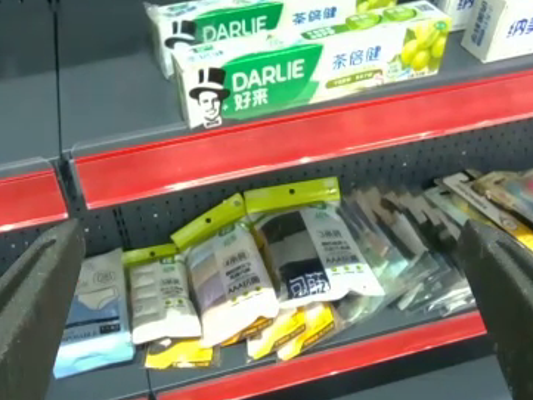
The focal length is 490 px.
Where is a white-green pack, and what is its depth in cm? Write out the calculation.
Position in the image: (248, 77)
Endpoints: (308, 30), (323, 99)
Apparent size = sqrt((323 - 308)^2 + (99 - 30)^2) = 71 px
Actual size ≈ 5.3 cm
Distance from the camera = focal length * actual size / apparent size = 490 * 5.3 / 71 = 36.6 cm
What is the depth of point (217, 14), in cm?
41.3
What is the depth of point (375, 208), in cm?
80.1
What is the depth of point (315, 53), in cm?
36.9
